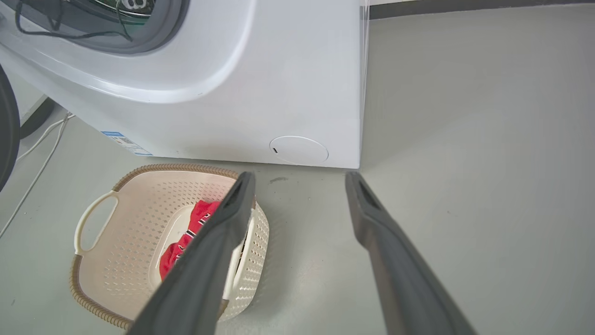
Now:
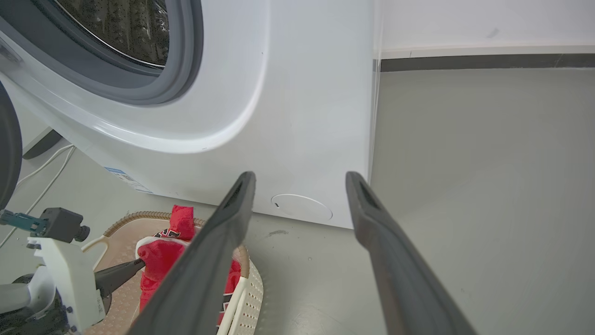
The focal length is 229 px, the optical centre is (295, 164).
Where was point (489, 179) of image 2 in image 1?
[477, 114]
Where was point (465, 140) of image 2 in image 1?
[454, 80]
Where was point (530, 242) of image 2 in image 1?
[513, 168]
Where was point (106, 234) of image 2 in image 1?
[114, 189]
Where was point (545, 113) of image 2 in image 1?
[533, 48]
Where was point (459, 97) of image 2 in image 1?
[449, 38]
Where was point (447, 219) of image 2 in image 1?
[436, 154]
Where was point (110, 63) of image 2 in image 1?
[94, 15]
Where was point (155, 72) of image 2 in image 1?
[141, 21]
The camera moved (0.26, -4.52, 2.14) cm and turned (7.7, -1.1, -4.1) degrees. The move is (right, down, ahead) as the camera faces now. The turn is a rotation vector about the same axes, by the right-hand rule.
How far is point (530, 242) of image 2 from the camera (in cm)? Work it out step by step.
Same point in image 1: (513, 168)
Lens distortion: too large to triangulate
Depth ≈ 38.1 cm
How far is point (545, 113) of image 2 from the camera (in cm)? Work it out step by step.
Same point in image 1: (533, 48)
Lens distortion: too large to triangulate
Depth ≈ 53.3 cm
